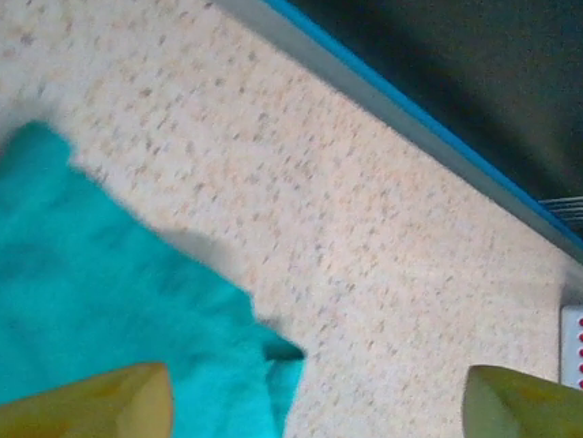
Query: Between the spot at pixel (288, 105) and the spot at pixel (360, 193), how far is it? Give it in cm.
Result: 6.7 cm.
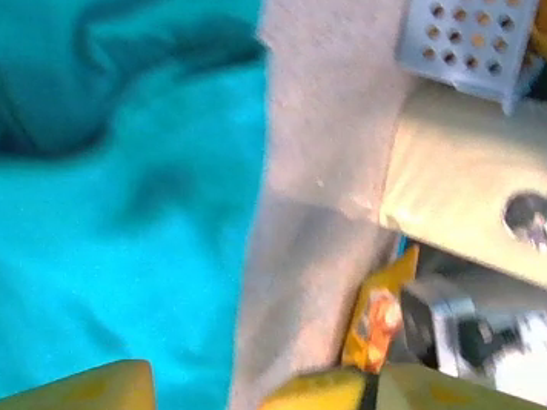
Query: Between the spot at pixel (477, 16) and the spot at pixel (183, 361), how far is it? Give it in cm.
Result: 29.5 cm.
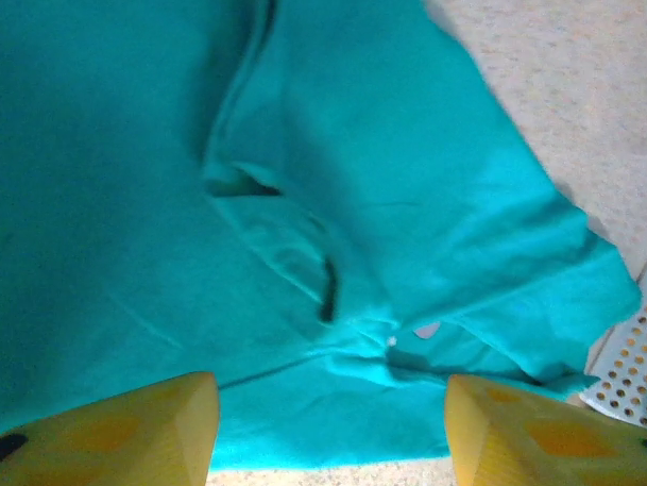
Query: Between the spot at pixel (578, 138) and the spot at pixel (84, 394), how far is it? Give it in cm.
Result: 32.0 cm.
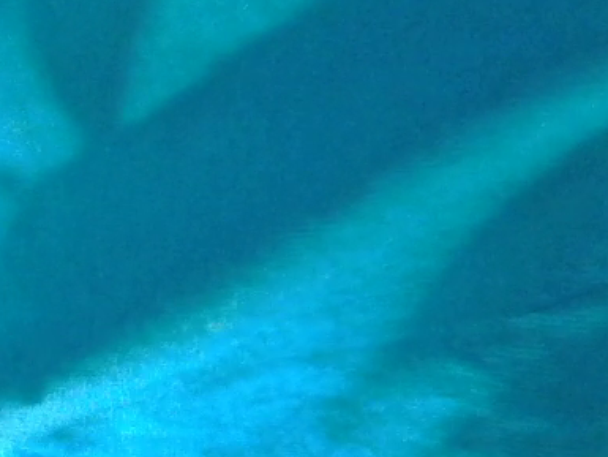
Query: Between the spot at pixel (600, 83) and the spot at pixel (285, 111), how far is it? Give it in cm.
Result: 4.0 cm.
